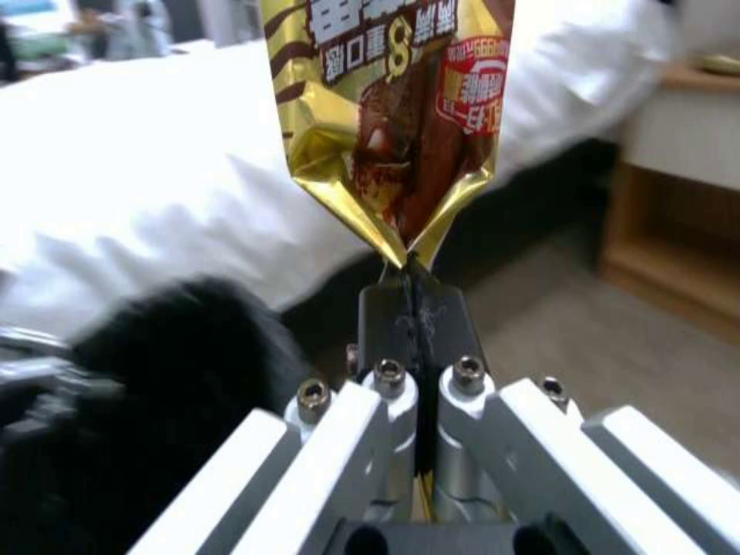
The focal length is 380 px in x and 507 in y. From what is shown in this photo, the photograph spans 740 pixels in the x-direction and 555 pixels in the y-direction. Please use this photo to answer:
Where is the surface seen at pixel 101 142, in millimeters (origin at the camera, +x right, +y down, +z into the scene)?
(-358, -136, 489)

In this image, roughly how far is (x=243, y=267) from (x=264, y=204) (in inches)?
2.83

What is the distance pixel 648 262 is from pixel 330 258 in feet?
2.963

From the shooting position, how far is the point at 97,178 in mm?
437

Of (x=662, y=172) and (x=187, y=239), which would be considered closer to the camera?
(x=187, y=239)

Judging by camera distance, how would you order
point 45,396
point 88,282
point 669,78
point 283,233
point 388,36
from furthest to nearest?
1. point 669,78
2. point 283,233
3. point 88,282
4. point 45,396
5. point 388,36

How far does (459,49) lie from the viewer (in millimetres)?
121

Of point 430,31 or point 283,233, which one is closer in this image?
point 430,31

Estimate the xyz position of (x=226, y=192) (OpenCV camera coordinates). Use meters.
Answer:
(-0.194, -0.087, 0.496)

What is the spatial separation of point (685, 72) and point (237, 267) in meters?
0.989

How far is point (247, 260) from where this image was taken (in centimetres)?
52.7

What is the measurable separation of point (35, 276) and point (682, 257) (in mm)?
1342

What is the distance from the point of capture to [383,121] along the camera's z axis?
0.127 meters

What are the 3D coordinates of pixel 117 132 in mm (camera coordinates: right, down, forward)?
(-350, -152, 510)

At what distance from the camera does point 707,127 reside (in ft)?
2.573

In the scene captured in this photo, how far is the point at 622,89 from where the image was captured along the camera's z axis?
0.798 metres

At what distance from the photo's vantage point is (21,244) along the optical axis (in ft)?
1.315

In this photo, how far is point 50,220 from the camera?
410 mm

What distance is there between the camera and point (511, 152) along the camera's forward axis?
75.0 centimetres

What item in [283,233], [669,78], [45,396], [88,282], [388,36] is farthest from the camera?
[669,78]

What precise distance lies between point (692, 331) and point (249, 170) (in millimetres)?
1040

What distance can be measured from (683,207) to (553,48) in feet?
2.180
